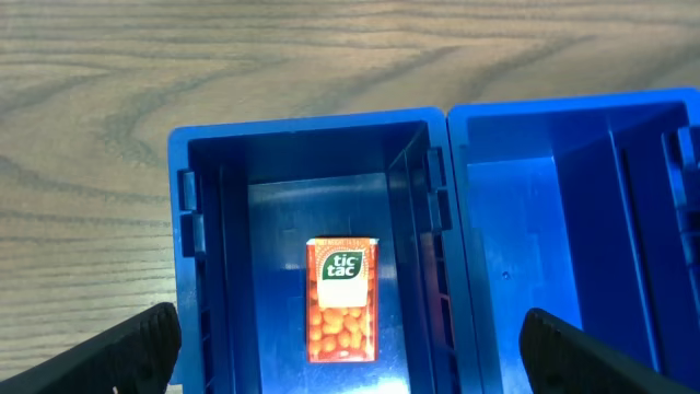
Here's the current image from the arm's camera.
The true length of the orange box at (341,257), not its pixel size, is 5.3 centimetres.
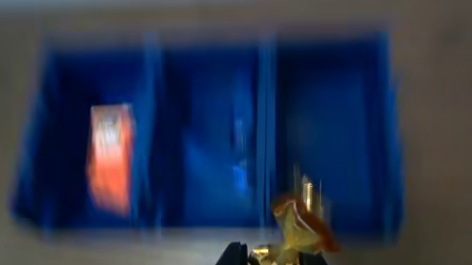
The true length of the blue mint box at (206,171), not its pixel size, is 29.6 centimetres.
